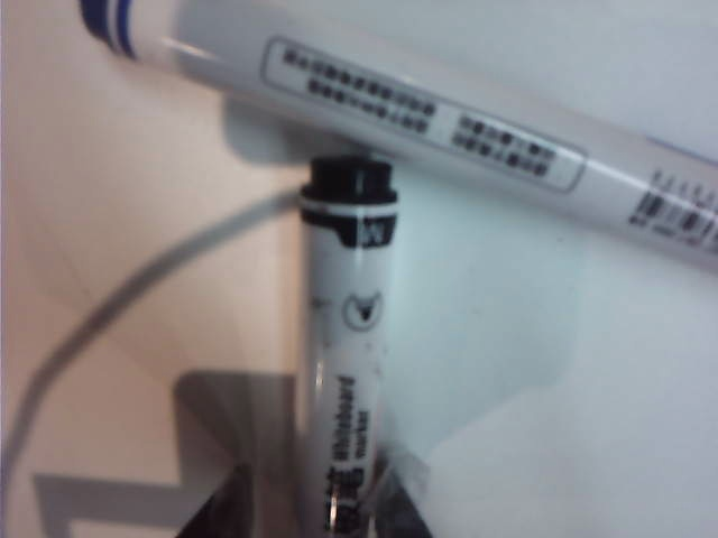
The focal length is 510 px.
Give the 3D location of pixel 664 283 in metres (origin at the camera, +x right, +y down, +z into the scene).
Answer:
(0.050, 0.003, 0.086)

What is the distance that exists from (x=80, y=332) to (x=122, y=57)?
53 mm

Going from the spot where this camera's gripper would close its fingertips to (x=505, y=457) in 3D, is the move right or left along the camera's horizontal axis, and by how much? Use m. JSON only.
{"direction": "right", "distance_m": 0.036}

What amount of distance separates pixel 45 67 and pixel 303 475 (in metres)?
0.08

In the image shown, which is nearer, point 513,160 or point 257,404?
point 513,160

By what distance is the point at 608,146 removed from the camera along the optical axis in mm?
77

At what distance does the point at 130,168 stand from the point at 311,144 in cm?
3.3

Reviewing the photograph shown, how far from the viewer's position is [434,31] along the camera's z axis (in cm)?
7.9

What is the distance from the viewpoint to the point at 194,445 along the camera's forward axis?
0.350ft

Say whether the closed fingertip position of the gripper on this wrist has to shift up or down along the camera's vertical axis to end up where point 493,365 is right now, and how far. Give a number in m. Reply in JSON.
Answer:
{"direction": "up", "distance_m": 0.019}

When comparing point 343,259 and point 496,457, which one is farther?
point 496,457

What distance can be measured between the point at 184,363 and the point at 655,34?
9.9 centimetres

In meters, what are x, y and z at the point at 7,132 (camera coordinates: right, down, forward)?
(-0.064, -0.024, 0.092)

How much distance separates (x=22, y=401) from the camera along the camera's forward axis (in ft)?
0.36

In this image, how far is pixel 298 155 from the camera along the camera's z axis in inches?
3.41

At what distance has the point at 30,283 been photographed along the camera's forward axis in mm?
100

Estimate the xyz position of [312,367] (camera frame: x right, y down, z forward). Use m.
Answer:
(-0.008, 0.016, 0.081)

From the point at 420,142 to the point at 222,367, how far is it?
0.190 feet

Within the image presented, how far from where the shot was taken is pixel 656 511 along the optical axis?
0.327ft

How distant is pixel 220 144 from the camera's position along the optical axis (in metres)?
0.09

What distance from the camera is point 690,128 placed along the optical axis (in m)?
0.08

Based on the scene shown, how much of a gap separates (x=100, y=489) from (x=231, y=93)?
91mm

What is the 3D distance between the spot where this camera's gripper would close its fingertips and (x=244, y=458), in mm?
18

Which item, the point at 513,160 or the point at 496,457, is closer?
the point at 513,160

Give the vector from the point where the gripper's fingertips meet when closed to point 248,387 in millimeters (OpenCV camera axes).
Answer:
(-14, -13, 5)
